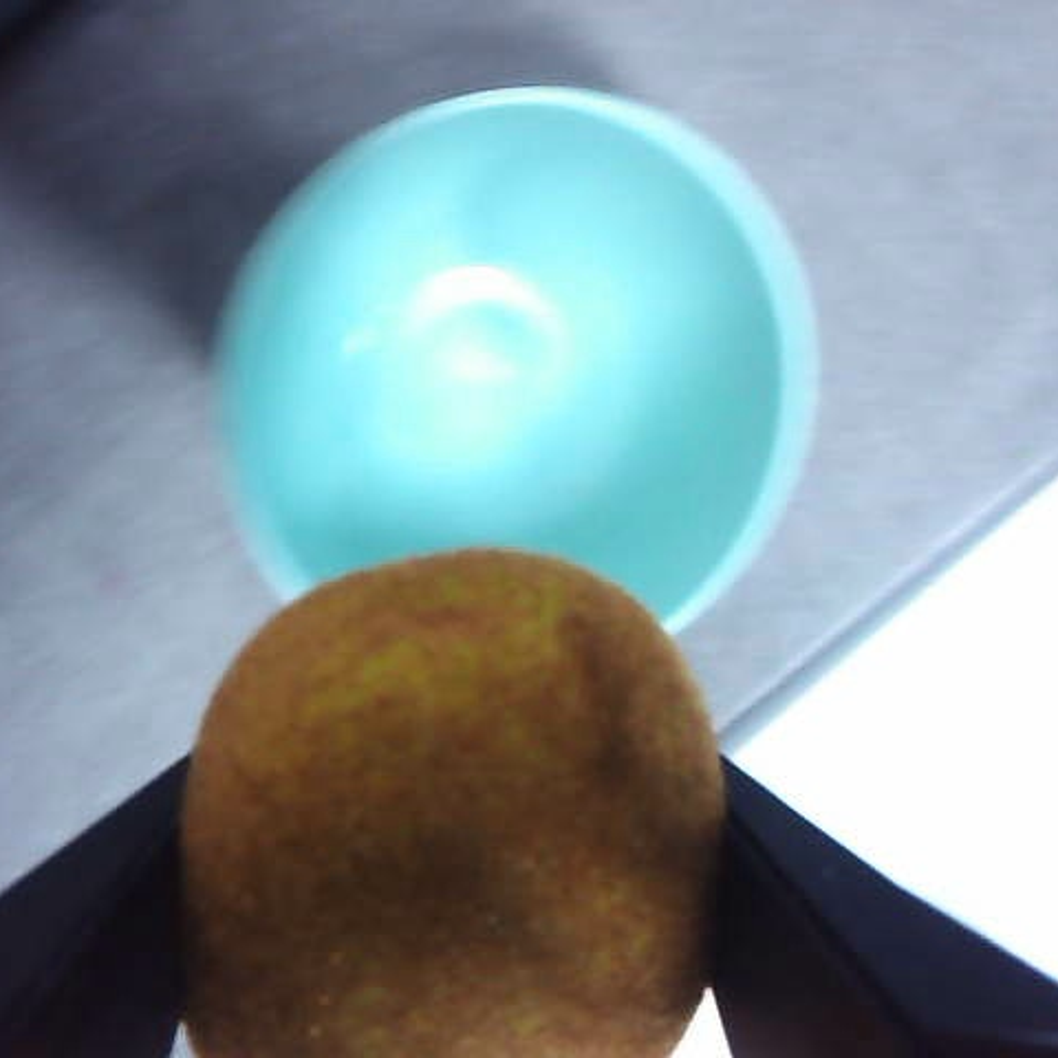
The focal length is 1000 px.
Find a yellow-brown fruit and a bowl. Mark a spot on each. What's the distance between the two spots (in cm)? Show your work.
Yellow-brown fruit: pixel (455, 812), depth ≈ 8.2 cm
Bowl: pixel (512, 355), depth ≈ 25.6 cm
Difference in the image plane ≈ 6.9 cm
Depth difference = 25.6 - 8.2 = 17.4 cm
Straight-line distance = √(difference in the image plane² + depth difference²) = √(6.9² + 17.4²) = 18.7 cm
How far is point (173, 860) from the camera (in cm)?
9.8
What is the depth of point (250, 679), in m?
0.089
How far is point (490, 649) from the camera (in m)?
0.087
